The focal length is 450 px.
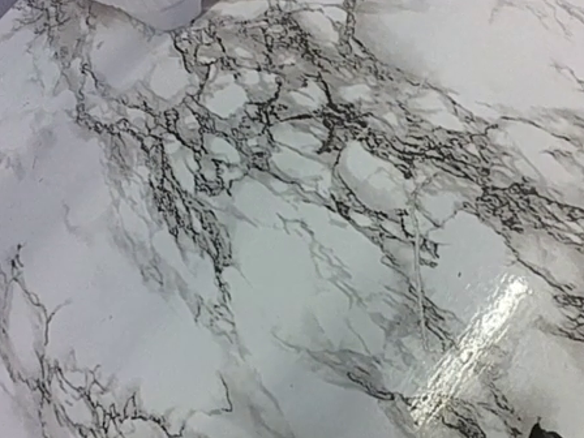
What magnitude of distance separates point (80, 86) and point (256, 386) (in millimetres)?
220

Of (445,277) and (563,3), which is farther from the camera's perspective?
(563,3)

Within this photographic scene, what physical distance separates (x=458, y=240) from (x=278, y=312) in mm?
82

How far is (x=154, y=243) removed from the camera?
0.21 m

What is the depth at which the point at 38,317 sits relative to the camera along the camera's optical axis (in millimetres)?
209

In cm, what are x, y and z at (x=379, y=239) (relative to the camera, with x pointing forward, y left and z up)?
(18.8, -3.7, -0.8)

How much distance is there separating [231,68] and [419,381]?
0.612 feet

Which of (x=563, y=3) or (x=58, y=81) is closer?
(x=563, y=3)

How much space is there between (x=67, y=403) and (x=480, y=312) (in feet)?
0.64

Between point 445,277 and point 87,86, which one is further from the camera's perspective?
point 87,86

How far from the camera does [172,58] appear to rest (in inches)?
10.04

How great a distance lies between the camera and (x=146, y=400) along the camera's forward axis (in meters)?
0.18

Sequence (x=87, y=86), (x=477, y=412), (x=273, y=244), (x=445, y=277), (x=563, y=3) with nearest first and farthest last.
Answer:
(x=477, y=412), (x=445, y=277), (x=273, y=244), (x=563, y=3), (x=87, y=86)

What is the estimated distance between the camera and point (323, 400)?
0.17 meters

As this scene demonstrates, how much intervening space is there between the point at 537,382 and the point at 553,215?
73 mm

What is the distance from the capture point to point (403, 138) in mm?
203

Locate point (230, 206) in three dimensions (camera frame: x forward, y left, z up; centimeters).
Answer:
(20.8, 2.9, 0.6)

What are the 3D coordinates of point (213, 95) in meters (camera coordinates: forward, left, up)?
(0.236, 0.043, 0.067)

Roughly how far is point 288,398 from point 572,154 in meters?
0.17

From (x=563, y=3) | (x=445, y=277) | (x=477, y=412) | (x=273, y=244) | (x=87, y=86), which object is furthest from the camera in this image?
(x=87, y=86)

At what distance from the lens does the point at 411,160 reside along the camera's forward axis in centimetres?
19.8

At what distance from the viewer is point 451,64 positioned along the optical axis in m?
0.21

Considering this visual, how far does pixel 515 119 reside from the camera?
0.20m
